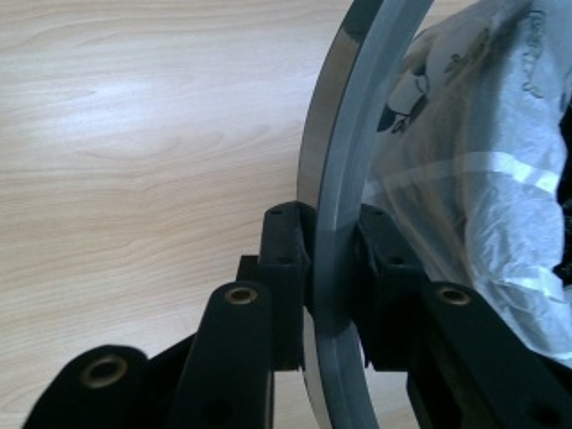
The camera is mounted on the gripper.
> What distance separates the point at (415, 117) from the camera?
22.9 cm
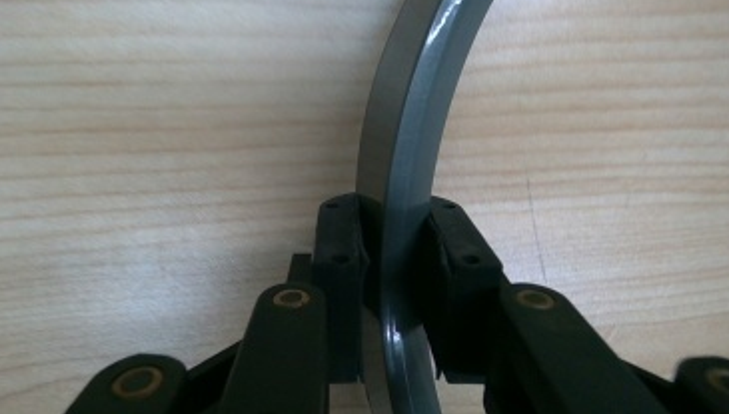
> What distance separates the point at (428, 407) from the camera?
9.3 cm
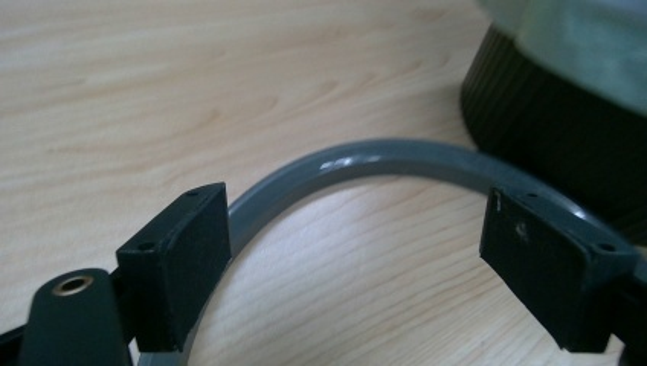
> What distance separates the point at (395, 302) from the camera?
16.6 cm
